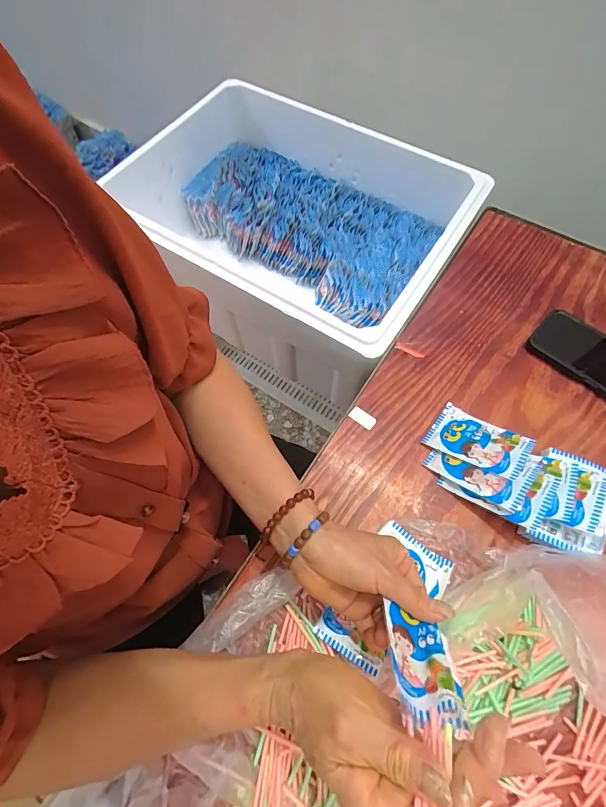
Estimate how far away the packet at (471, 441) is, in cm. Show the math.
Edges: (433, 422), (525, 464)
True size ≈ 11.7 cm
Apparent size = sqrt((525 - 433)^2 + (464 - 422)^2) = 101 px
Focal length ≈ 380 px
Distance = focal length * true size / apparent size = 380 * 11.7 / 101 = 44.0 cm
